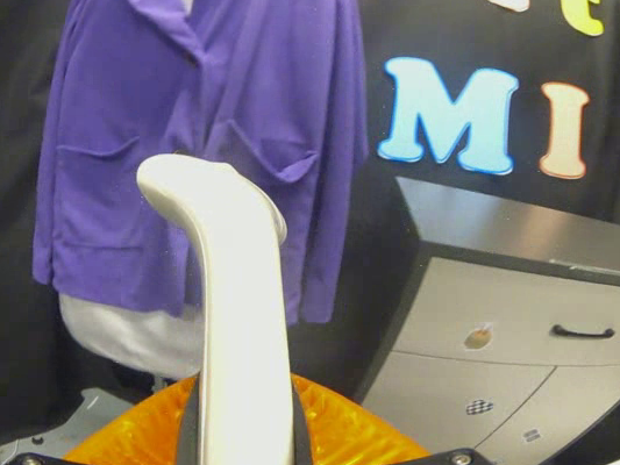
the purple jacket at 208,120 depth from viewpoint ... 35.1 cm
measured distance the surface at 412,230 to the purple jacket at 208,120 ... 25.9 cm
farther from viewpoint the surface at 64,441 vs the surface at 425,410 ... The surface at 64,441
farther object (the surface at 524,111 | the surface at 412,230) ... The surface at 524,111
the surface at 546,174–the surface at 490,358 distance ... 71.7 cm
